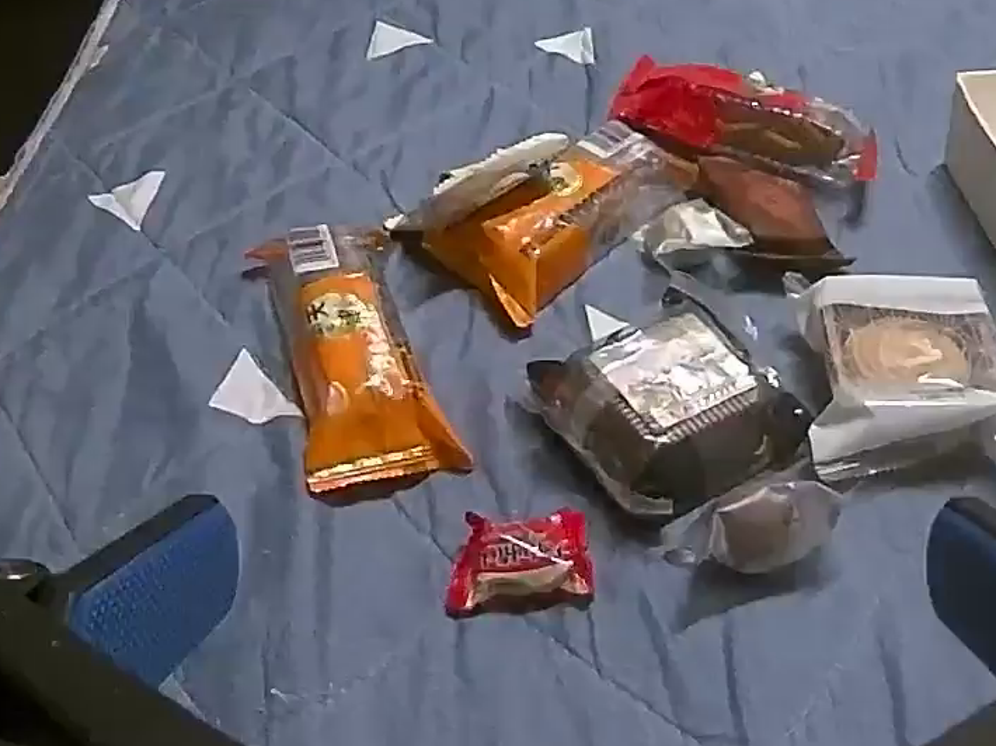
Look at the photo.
Query: If the arm must stay on the far side of the small red candy at pixel (523,561) from the orange bar, which side of the small red candy at pixel (523,561) should it be on, right or left?
Result: right
Query: If you cut out the small red candy at pixel (523,561) and the orange bar and pasted them in a row keeping their left-to-right order, which would be leftmost, the small red candy at pixel (523,561) or the orange bar?
Result: the orange bar
